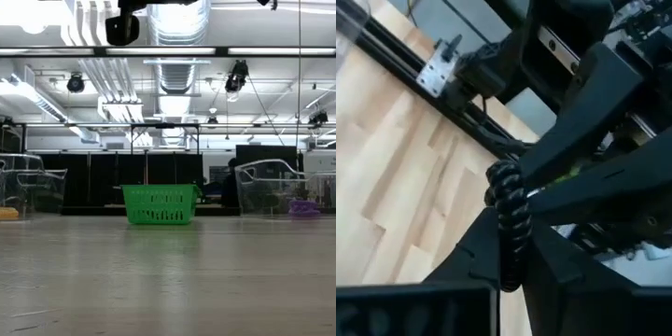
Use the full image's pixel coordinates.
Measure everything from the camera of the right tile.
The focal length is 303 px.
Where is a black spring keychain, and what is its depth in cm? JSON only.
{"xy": [508, 201], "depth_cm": 8.6}
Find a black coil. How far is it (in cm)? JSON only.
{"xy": [509, 237], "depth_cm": 8.6}
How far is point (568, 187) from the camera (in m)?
0.11
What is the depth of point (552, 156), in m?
0.12
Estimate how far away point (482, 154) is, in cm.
64.7
